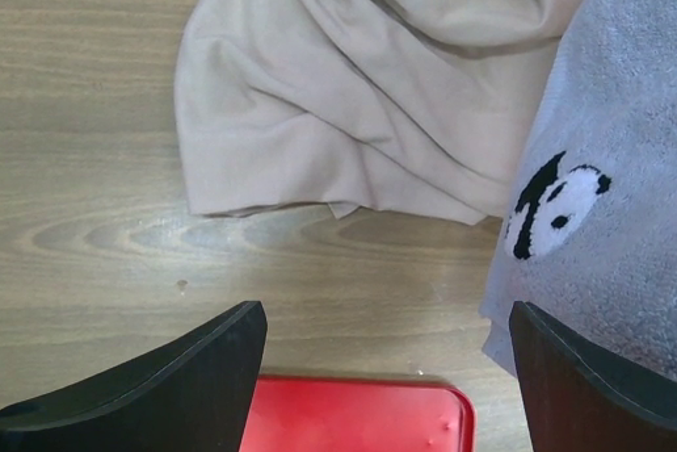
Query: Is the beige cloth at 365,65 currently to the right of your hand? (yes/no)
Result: no
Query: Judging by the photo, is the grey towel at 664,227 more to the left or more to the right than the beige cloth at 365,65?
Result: right
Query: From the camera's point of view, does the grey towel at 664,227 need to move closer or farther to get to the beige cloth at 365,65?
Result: farther
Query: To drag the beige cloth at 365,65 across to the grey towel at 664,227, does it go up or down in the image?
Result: down
